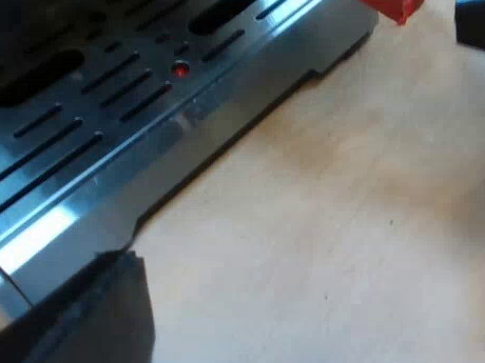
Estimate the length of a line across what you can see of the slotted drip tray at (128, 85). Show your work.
Real size ≈ 13.4 cm
Opposite edges: (67, 3), (206, 162)
Size in pixels = √((206 - 67)² + (162 - 3)²) = 211 px
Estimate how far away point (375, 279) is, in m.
0.357
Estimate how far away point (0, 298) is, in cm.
28.8
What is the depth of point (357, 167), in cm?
40.6
